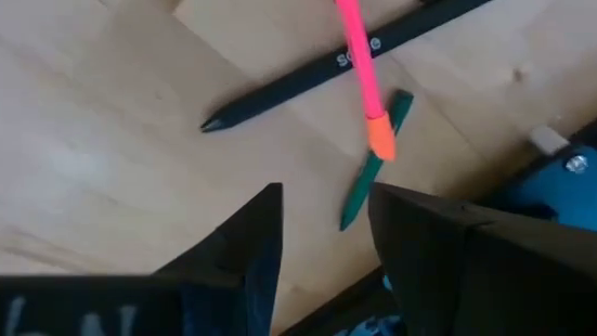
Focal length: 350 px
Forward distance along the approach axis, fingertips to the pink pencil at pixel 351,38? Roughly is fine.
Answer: Approximately 4 cm
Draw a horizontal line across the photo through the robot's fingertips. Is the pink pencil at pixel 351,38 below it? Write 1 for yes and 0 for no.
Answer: 0
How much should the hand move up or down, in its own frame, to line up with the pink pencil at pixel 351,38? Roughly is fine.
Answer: 4 cm up
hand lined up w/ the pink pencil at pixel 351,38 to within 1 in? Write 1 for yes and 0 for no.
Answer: 0
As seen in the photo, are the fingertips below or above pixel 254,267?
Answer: Above
